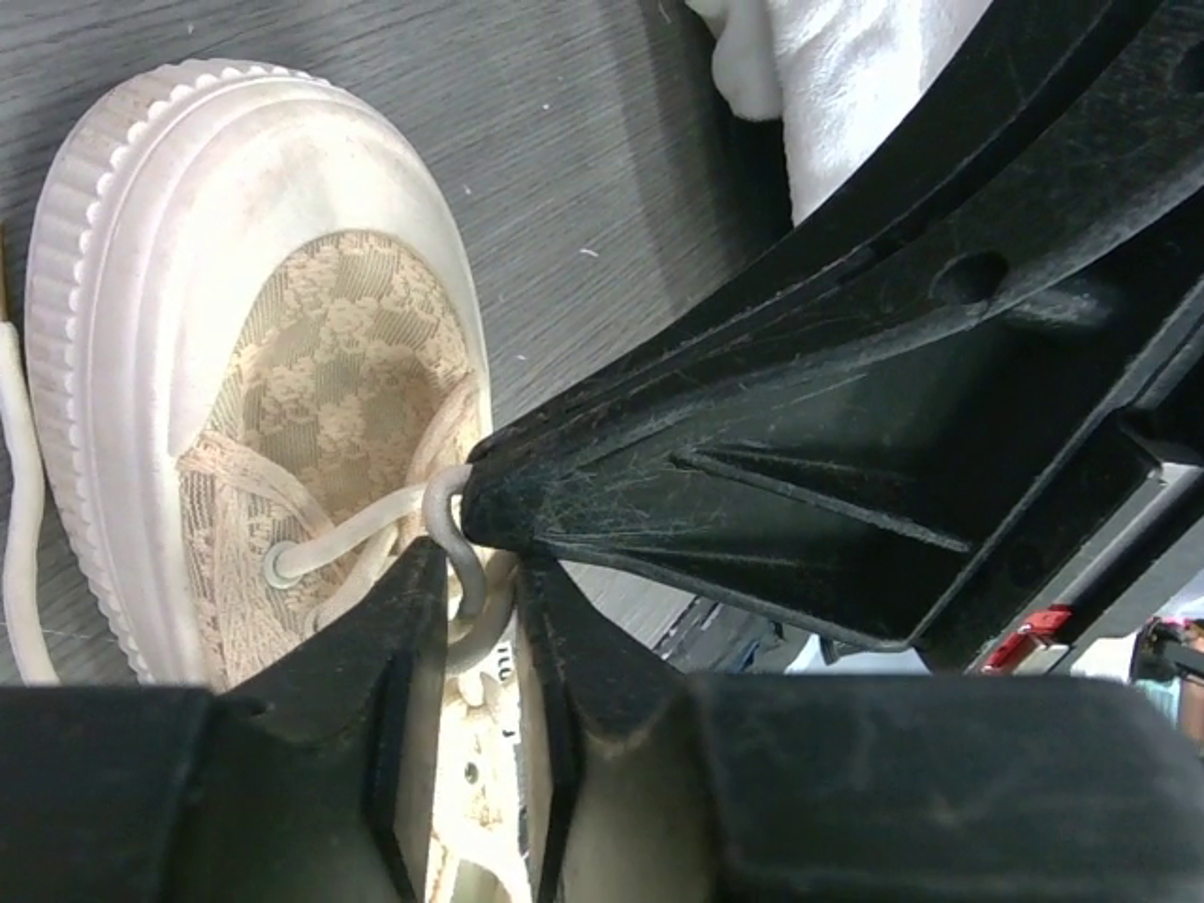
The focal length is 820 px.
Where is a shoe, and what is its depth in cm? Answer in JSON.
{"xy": [254, 412], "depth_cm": 15.8}
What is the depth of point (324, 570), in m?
0.159
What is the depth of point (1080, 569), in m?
0.119
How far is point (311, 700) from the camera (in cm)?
7.5
